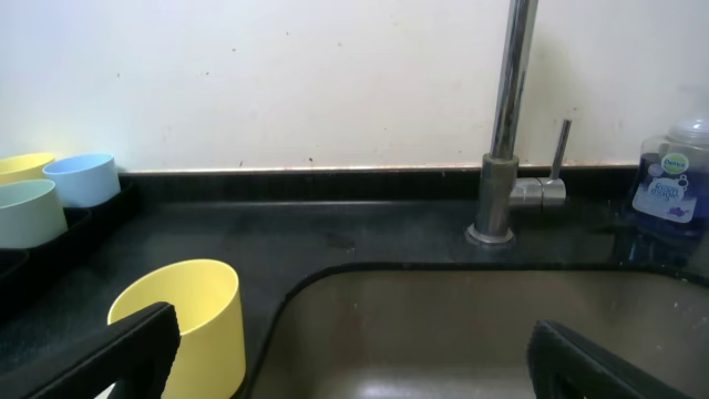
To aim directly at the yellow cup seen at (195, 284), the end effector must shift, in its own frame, down.
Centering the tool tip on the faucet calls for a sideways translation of 16.4 cm to the right.
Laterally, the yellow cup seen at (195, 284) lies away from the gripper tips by 12.2 cm to the left.
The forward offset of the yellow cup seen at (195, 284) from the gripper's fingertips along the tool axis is 14.0 cm.
